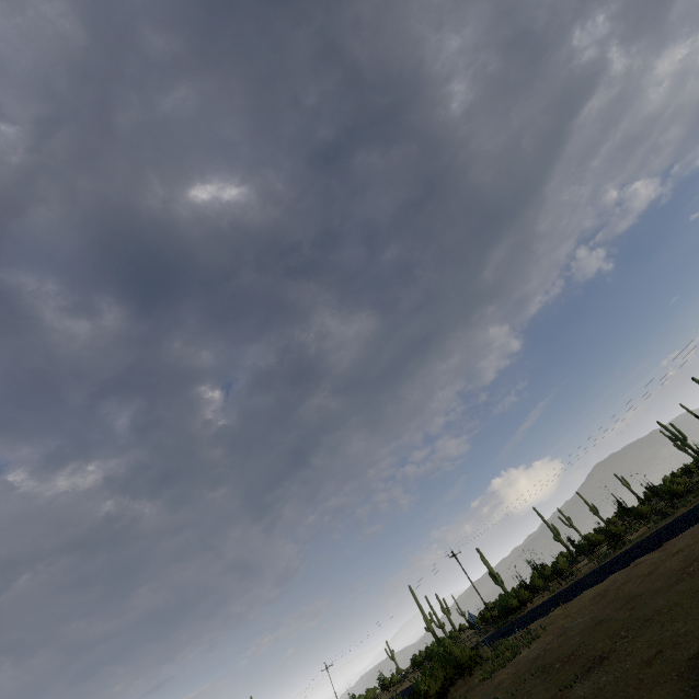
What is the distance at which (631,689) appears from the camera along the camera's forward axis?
8621 mm

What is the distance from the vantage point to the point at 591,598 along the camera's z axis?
19701 millimetres

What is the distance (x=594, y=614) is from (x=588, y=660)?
597 centimetres

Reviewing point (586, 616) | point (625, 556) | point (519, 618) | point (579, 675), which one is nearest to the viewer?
point (579, 675)

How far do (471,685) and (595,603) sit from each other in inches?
338

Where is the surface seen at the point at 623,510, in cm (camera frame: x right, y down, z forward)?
(4417, 2591, 5630)

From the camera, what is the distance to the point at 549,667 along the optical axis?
1432 centimetres

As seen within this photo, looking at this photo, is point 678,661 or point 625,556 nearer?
point 678,661

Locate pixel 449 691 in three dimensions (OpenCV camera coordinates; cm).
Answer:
(624, 2129, 2172)

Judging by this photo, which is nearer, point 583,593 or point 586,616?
point 586,616

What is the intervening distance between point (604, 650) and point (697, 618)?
389cm

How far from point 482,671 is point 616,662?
12.6 metres

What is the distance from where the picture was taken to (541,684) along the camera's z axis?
13.3m

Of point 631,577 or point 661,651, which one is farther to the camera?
point 631,577

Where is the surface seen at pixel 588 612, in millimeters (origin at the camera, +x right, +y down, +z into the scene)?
(11950, 13171, 17454)

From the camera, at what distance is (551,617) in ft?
72.9

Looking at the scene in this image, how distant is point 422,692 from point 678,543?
1671cm

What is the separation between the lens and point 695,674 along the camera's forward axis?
24.4 feet

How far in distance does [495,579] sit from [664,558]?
155ft

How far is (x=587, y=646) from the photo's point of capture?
13.3 m

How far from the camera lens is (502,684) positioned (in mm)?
16530

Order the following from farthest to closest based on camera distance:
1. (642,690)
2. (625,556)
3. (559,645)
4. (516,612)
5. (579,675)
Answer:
(516,612) > (625,556) > (559,645) > (579,675) > (642,690)

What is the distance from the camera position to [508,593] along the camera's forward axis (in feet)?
161
